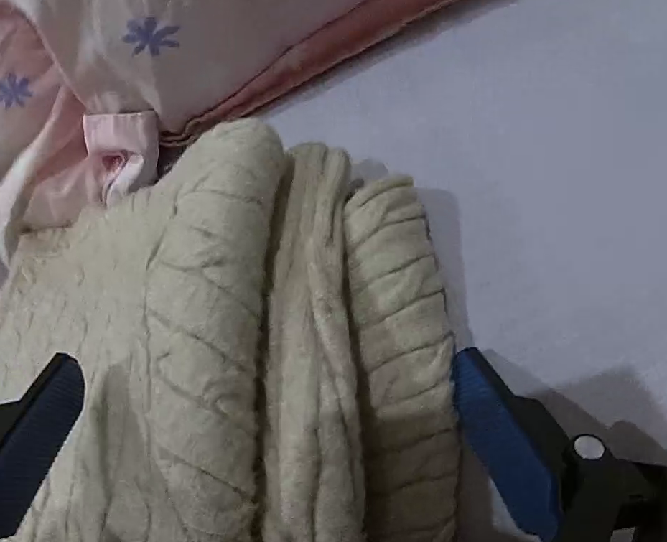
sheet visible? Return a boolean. True
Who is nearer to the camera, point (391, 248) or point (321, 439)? Point (321, 439)
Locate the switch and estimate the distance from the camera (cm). This image doesn't seem to have a switch in it.
